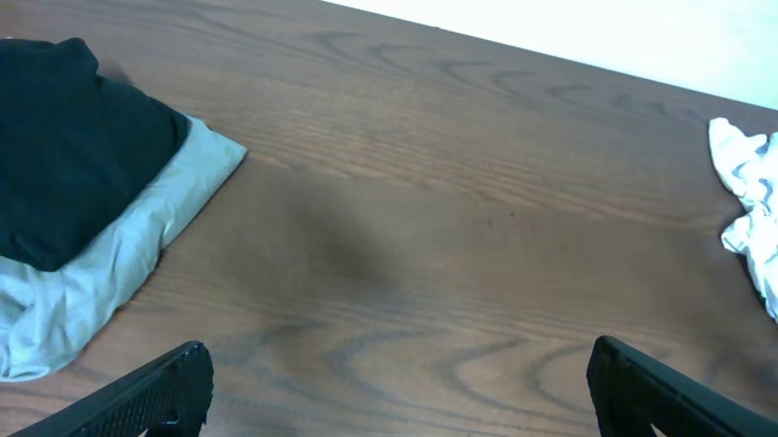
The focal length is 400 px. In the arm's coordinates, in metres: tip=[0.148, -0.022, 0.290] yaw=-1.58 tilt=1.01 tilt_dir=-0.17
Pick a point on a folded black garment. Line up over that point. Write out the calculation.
Folded black garment: at (61, 146)
Where the gripper would land: (305, 425)
Error right in the picture ≈ -0.223 m
Error up in the picture ≈ 0.189 m
Picture right, in the arm's axes = (cos(yaw), sin(yaw)) = (cos(-1.58), sin(-1.58)) = (-0.009, -1.000)
Picture up, in the arm's axes = (-sin(yaw), cos(yaw)) = (1.000, -0.009)
Move = error right · picture right + error up · picture up = -0.223 · (-0.009, -1.000) + 0.189 · (1.000, -0.009) = (0.191, 0.221) m
Target = tip + move = (0.148, -0.022) + (0.191, 0.221) = (0.339, 0.199) m
Distance to move = √(0.191² + 0.221²) = 0.292 m
Already lined up (within 0.02 m)? 0.292 ≥ 0.02, so no
